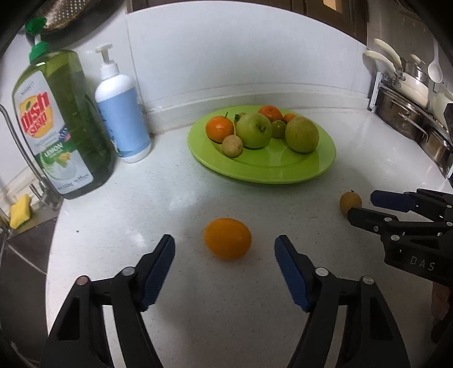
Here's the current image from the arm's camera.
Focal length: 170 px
Camera depth of the green apple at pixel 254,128 relative to the orange at pixel 227,237: farther.
To be in the horizontal centre of the wrist-camera image, the small tan fruit at pixel 350,199 would need to be nudged to the left.
the orange at pixel 227,237 is the destination; in depth from the camera, the green plate at pixel 274,164 goes closer
